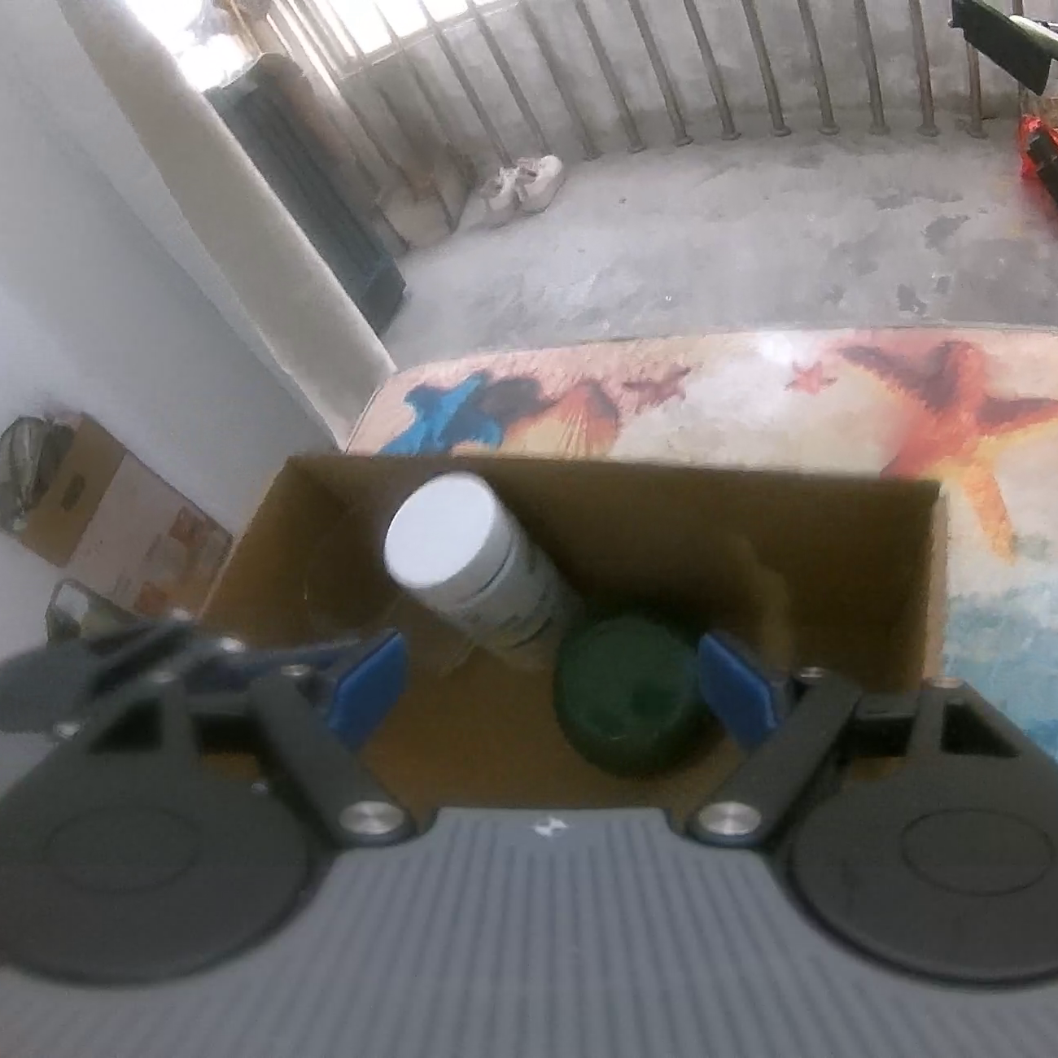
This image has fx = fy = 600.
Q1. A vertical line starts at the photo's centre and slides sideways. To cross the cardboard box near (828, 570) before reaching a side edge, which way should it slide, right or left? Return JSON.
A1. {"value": "right"}

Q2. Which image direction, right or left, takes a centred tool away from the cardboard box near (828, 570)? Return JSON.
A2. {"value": "left"}

